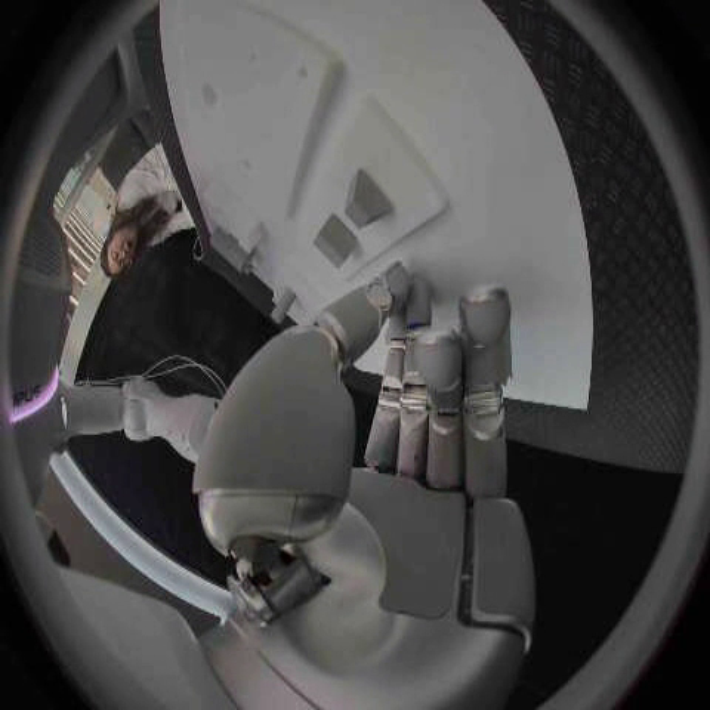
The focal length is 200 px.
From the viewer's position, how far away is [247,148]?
93mm

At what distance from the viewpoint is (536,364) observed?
111mm

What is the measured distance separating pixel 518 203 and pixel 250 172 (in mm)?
163

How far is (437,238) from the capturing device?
0.304 ft

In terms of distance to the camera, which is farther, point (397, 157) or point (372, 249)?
point (372, 249)

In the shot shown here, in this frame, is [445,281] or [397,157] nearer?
[397,157]

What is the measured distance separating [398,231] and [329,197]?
4.6 centimetres

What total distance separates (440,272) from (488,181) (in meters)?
0.06

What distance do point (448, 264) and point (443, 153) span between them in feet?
0.16

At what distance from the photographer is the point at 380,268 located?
0.444ft

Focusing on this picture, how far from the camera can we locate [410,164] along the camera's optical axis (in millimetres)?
65

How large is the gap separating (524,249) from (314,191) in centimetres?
11.9

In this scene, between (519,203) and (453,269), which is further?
(453,269)

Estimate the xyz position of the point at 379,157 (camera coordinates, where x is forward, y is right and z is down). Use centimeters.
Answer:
(6.9, 0.9, -6.7)

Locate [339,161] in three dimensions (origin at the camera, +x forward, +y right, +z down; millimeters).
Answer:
(81, -9, -76)

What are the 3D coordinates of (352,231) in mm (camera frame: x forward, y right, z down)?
(112, -3, -60)

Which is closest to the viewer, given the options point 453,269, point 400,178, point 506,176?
point 506,176

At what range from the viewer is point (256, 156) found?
0.10 m

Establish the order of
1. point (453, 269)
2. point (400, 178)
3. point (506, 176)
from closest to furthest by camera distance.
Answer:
1. point (506, 176)
2. point (400, 178)
3. point (453, 269)

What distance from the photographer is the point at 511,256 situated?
0.07m

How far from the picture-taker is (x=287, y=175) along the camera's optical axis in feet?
0.33

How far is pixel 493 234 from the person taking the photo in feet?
0.24
